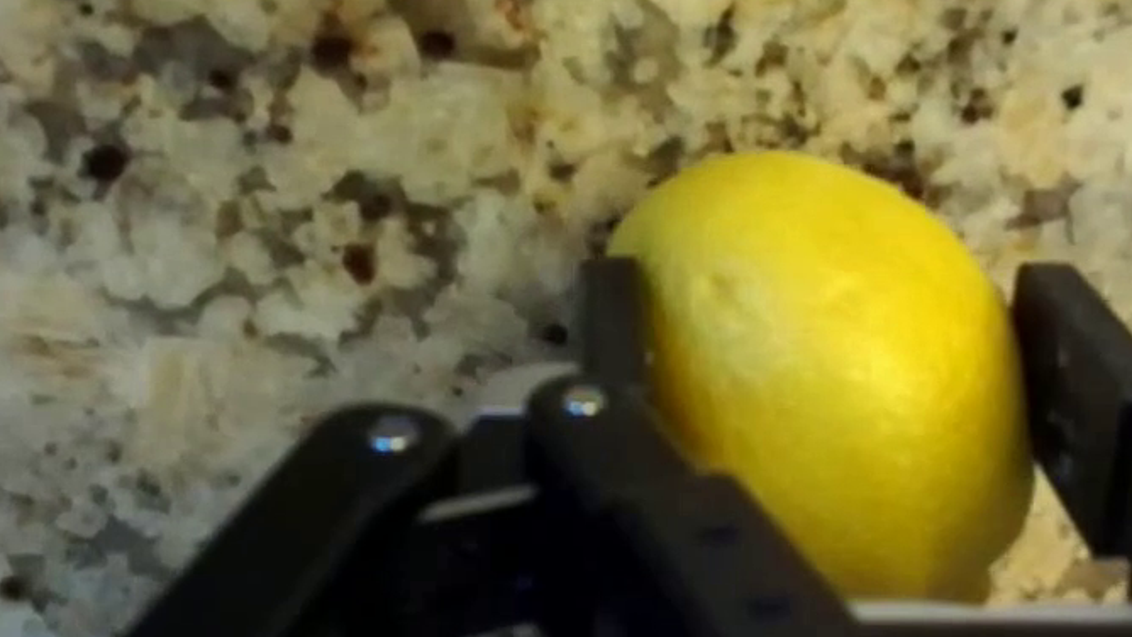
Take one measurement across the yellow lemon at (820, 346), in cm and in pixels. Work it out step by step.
Real span ~ 6.5 cm
Endpoints: (645, 195), (1025, 523)
Apparent span = sqrt((1025 - 645)**2 + (523 - 195)**2) = 502 px
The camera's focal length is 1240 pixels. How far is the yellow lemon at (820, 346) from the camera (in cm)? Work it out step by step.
Depth = focal length * real span / apparent span = 1240 * 6.5 / 502 = 16.1 cm
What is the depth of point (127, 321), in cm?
19.3
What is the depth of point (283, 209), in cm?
19.0
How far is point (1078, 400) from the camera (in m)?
0.145
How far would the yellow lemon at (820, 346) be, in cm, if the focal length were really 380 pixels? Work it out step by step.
Depth = focal length * real span / apparent span = 380 * 6.5 / 502 = 4.9 cm
